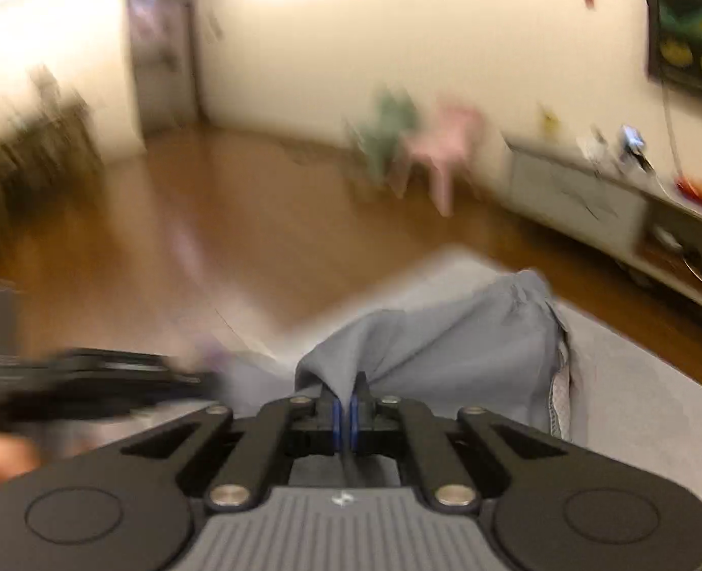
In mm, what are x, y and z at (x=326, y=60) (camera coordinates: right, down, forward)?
(-171, -1671, 2482)

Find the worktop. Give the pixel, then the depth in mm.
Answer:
(647, 408), 300 mm

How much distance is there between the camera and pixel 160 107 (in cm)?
362.9

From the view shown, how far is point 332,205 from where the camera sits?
6.392 feet

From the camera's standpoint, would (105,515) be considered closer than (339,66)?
Yes

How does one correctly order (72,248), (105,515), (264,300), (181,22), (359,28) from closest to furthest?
1. (105,515)
2. (264,300)
3. (72,248)
4. (359,28)
5. (181,22)

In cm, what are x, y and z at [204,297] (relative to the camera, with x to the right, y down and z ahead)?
(-54.8, 4.2, 135.9)

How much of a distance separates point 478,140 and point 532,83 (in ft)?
1.56

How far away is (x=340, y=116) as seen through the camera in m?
2.66

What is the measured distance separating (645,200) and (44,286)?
267.4 centimetres

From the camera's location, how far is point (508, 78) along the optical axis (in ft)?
5.36

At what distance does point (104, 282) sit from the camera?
4.834 feet

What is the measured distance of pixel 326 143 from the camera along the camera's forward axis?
2.89 meters

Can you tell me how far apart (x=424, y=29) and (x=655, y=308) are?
1.88 metres

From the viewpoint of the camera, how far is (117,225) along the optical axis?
1.94 metres

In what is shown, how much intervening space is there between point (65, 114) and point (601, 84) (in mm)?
3782

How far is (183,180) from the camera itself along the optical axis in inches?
96.57

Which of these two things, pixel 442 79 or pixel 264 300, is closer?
pixel 264 300
